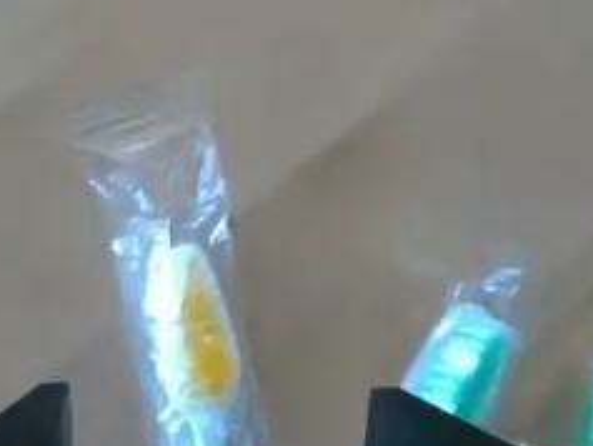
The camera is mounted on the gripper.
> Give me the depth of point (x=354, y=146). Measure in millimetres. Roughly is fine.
164
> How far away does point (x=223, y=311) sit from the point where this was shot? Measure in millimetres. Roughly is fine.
151
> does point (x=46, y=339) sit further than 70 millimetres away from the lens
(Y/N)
Y
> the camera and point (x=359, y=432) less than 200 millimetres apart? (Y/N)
Y
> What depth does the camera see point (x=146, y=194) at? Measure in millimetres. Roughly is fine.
152
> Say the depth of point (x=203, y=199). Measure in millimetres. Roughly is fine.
154
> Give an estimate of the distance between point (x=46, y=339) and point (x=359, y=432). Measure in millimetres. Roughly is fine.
60
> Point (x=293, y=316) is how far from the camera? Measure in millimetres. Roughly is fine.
154
